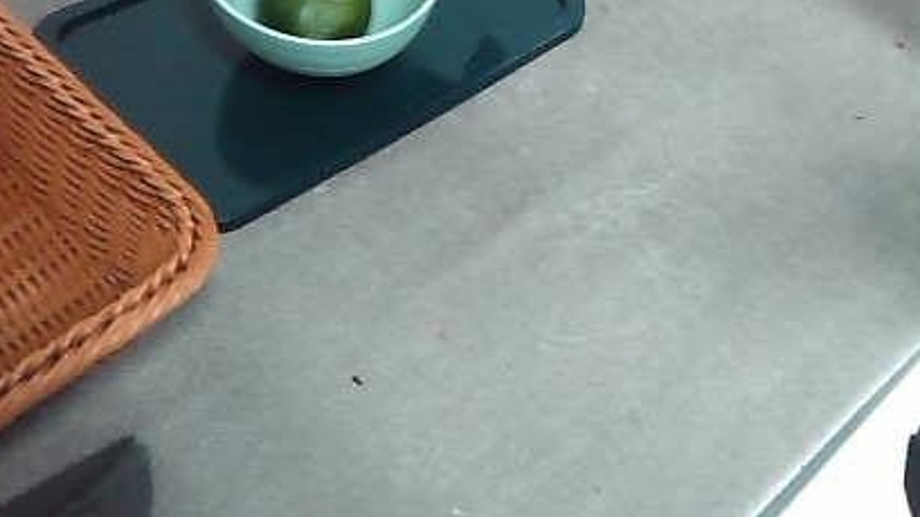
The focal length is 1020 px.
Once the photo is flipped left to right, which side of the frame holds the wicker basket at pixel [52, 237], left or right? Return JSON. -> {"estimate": "right"}
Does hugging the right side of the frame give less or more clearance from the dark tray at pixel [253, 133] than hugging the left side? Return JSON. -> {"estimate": "more"}
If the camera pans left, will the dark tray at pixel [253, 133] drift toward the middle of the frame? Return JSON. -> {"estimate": "yes"}
